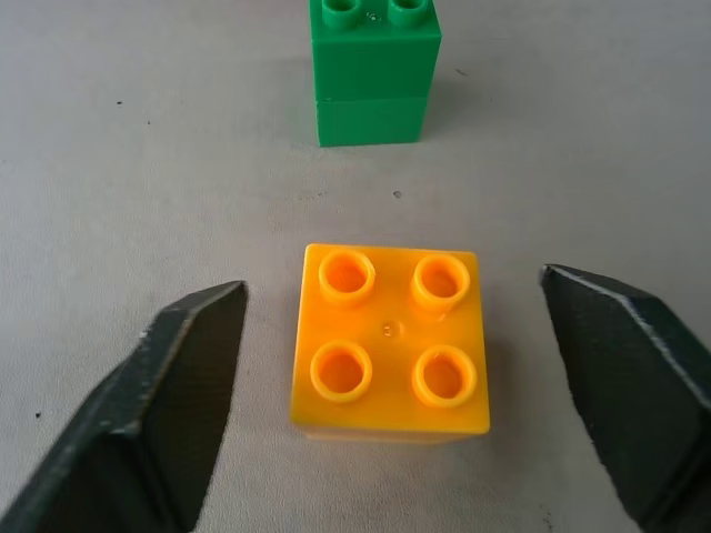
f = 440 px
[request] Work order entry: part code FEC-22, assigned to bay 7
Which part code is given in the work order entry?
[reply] FEC-22
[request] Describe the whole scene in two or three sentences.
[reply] Seen from above, a yellow-orange toy block with four round hollow studs rests on a plain grey surface speckled with a few small dark marks. Two dark gripper fingers reach in from the lower left and right, one on either side of it. At the top of the picture, a green studded block shape with a horizontal seam is partly cut off by the edge.
[request] From this vantage point, how far off is the yellow brick located at column 390, row 343?
[reply] 8.7 cm
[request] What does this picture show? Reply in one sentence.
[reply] A yellow-orange toy building block sits on a grey surface between two dark gripper fingers, with a green block shape behind it.
